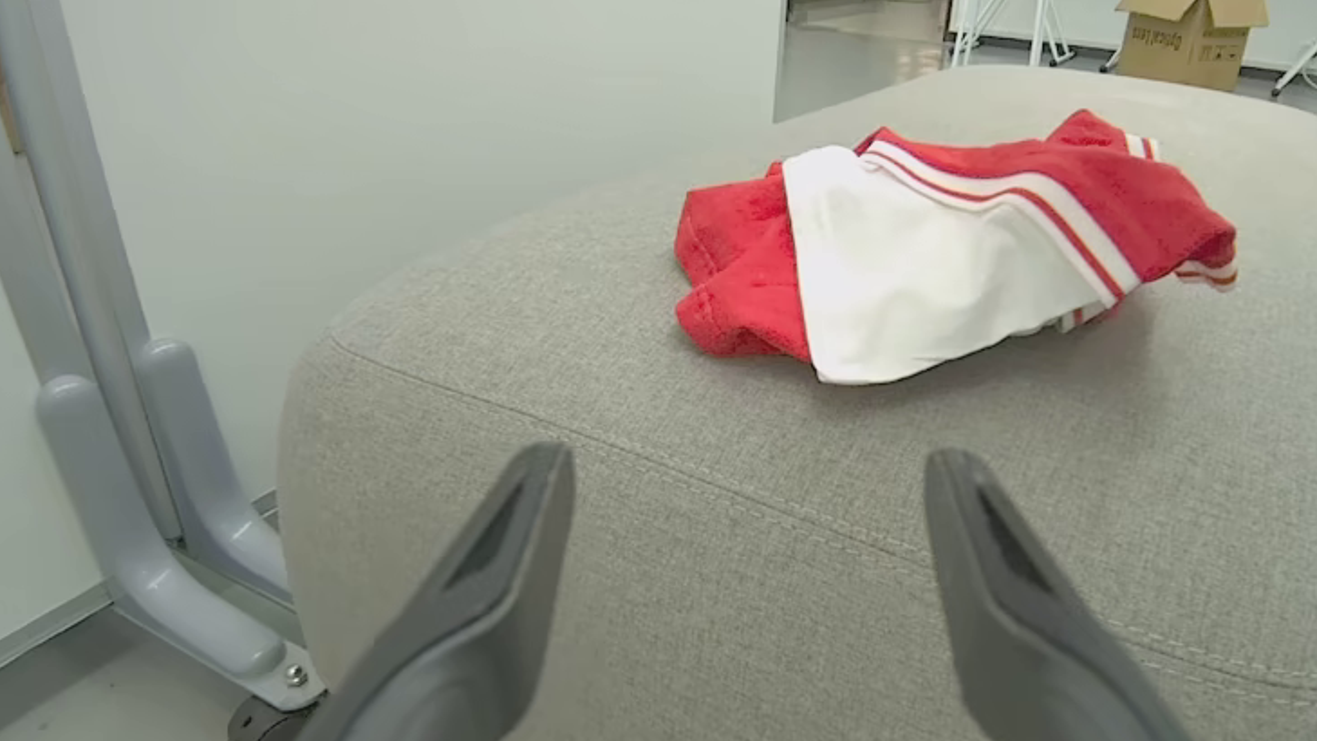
viewer distance to the cardboard box - 281 centimetres
the cloth at 909,250 long side - 20 centimetres
the cloth at 909,250 depth from viewpoint - 37 centimetres
